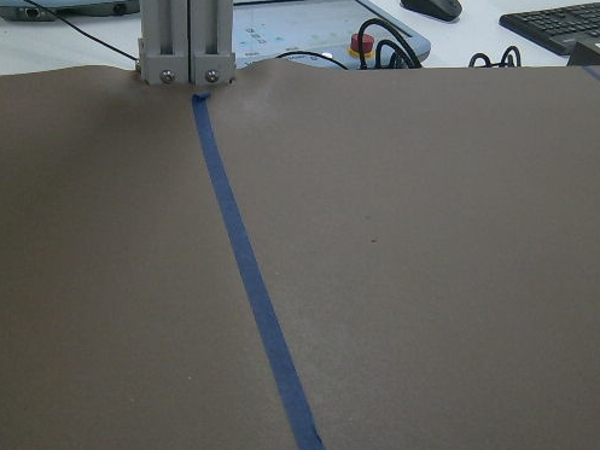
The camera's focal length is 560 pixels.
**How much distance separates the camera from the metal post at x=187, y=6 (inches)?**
15.3in.

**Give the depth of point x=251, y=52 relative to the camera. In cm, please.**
65.7cm.

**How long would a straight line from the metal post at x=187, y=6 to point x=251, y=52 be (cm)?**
27.3cm.

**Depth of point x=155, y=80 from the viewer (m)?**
0.412m.

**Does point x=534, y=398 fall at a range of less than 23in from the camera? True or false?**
True.

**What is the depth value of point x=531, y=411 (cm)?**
23.4cm.

